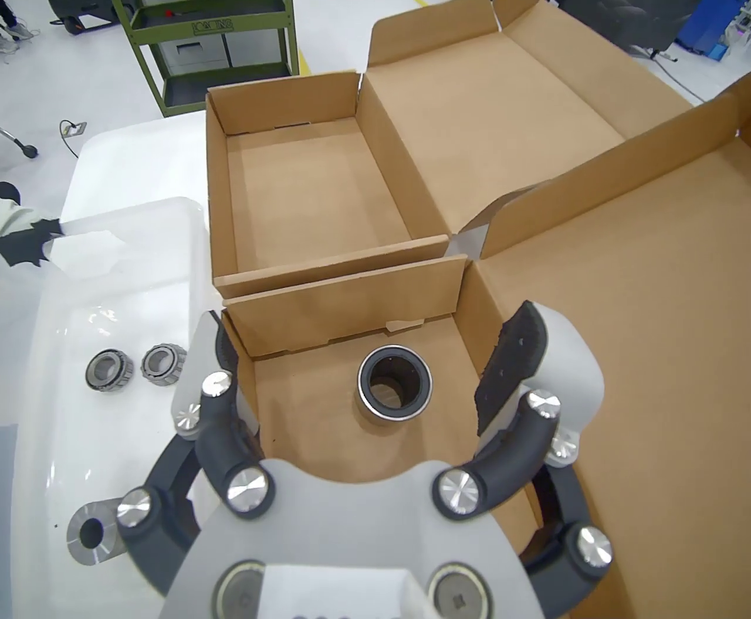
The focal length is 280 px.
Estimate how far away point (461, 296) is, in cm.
26.1
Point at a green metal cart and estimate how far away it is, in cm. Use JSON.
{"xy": [178, 29], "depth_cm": 99.7}
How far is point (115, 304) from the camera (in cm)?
28.9
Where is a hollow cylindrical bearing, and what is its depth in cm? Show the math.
Pixel: (162, 361)
Edges: (156, 384), (168, 343)
Apparent size = sqrt((168 - 156)**2 + (384 - 343)**2) = 43 px
Physical size ~ 3.6 cm
Distance from the camera = focal length * physical size / apparent size = 280 * 3.6 / 43 = 23.4 cm
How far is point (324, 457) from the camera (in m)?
0.227
